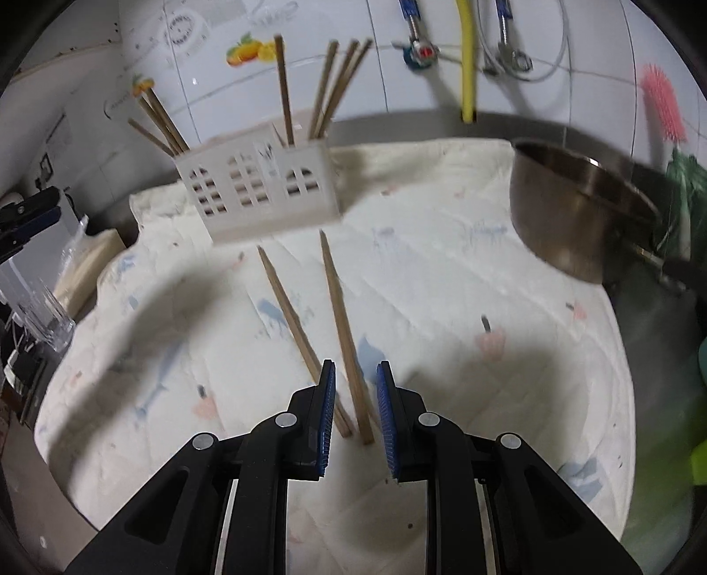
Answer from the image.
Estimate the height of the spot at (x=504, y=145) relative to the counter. Approximately 62 millimetres.
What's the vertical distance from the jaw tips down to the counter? Approximately 42 millimetres.
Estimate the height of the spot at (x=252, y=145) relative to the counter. Approximately 120 millimetres.
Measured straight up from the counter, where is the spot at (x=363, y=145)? Approximately 65 millimetres.
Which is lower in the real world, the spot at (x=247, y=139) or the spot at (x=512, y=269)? The spot at (x=512, y=269).
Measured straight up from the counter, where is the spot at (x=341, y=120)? Approximately 109 millimetres.
